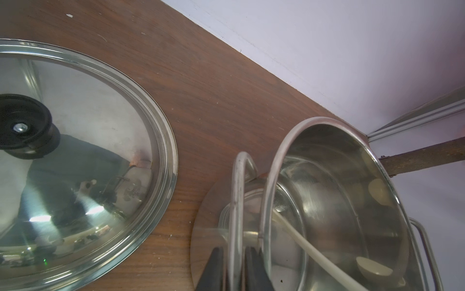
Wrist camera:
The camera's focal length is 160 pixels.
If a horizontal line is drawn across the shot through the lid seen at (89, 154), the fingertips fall below it.
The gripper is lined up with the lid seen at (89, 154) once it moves 161 millimetres left and 4 millimetres up.
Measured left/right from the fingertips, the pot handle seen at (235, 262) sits 1 millimetre right.
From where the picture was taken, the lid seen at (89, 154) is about 183 millimetres away.
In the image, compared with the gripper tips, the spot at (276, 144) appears higher.
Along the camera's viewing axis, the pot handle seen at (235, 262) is 79 millimetres out.
